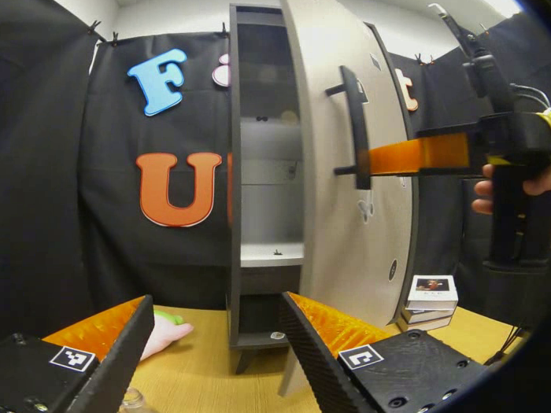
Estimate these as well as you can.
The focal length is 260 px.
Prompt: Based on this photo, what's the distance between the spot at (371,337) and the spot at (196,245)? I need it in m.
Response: 0.775 meters

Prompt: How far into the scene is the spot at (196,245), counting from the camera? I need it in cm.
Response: 80.2 centimeters

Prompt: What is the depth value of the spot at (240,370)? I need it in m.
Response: 0.445 meters

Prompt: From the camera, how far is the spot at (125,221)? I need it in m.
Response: 0.764 meters

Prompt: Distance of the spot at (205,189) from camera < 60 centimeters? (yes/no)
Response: no

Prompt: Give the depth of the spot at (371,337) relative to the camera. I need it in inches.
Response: 3.7 inches

